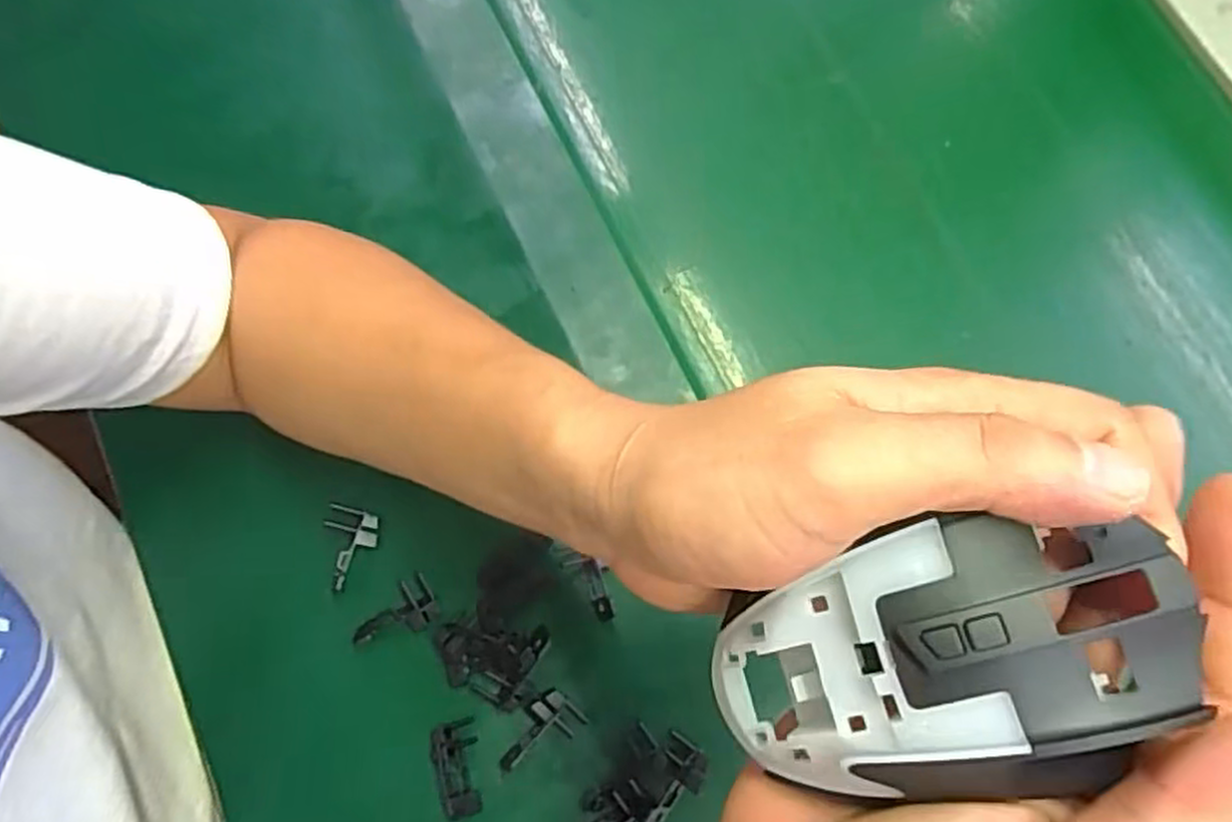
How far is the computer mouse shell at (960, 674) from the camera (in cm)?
18.7
